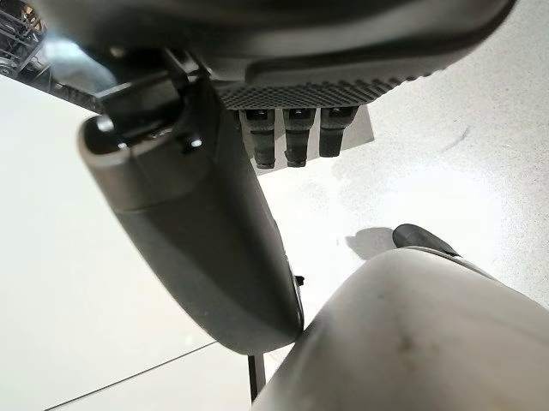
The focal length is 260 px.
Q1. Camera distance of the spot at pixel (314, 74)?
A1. around 6.3cm

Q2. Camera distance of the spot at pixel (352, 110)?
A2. around 13.0cm

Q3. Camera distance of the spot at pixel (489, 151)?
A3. around 52.8cm

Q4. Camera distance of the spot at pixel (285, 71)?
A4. around 6.0cm

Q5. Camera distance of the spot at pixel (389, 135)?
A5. around 62.0cm

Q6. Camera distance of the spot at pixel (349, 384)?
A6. around 7.0cm

